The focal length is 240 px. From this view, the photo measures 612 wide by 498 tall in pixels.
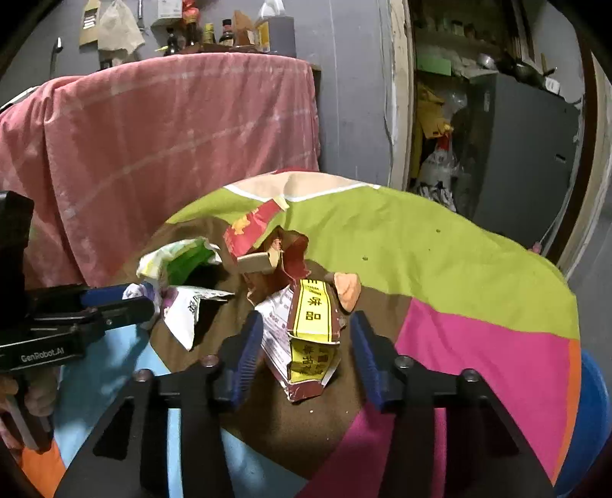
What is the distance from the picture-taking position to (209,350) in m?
0.139

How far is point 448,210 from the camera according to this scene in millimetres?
267

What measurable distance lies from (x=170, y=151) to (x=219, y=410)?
31.7 cm

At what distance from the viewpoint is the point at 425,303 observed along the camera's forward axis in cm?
16.0

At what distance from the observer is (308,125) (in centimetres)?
52.0

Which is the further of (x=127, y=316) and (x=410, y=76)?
(x=410, y=76)

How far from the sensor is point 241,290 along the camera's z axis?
0.617 ft

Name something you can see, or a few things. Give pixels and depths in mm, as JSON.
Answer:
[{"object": "maroon-and-yellow packet", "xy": [312, 337], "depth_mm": 92}, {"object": "table", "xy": [440, 245], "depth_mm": 211}]

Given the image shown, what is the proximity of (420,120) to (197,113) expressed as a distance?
139.0 centimetres

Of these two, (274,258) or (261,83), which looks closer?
(274,258)

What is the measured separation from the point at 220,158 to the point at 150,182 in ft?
0.399

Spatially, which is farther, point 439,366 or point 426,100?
point 426,100

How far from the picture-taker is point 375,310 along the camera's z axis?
16.4 cm

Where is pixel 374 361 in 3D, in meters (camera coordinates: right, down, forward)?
(0.027, 0.040, 0.079)

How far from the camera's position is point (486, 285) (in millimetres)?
158

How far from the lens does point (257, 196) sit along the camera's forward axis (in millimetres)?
283

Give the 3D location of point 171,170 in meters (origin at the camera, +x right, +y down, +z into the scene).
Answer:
(-0.184, -0.118, 0.276)

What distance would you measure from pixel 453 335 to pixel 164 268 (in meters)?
0.207
